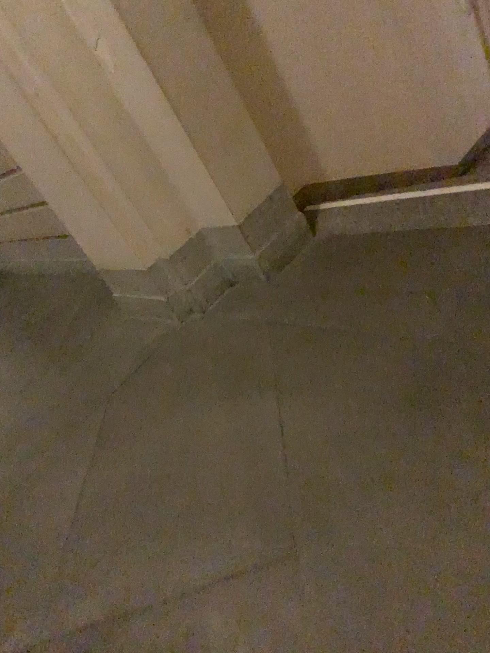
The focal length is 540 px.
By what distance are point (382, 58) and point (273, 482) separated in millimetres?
3106

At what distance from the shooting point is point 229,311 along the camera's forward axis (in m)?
2.61

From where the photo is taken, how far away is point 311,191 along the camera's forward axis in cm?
321

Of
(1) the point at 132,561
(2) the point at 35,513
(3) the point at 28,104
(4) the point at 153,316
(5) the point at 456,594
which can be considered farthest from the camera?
(4) the point at 153,316

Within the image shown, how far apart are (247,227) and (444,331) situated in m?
1.13

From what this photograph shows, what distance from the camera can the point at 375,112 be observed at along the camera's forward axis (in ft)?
11.8

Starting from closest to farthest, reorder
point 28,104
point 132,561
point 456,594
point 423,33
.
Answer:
point 456,594 → point 132,561 → point 28,104 → point 423,33

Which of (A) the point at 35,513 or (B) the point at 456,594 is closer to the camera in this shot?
(B) the point at 456,594

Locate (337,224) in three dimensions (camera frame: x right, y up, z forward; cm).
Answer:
(48, 49, 278)

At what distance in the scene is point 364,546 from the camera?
4.24 ft

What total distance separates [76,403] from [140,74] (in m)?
1.54

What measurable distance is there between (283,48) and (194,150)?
1.12 meters

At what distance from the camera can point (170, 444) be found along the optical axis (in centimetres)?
199

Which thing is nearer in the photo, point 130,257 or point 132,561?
point 132,561

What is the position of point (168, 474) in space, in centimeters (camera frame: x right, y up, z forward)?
(-26, -53, 186)

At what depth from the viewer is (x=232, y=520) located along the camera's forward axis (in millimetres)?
1560

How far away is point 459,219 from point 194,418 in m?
1.40

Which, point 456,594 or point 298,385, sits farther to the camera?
point 298,385

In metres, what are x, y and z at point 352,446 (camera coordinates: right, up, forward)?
(0.31, -0.37, 1.56)

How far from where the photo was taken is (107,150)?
2396mm

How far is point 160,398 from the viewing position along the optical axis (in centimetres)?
230

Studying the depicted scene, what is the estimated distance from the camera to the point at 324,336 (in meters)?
2.07

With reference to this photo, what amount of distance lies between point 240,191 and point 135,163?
0.50 m
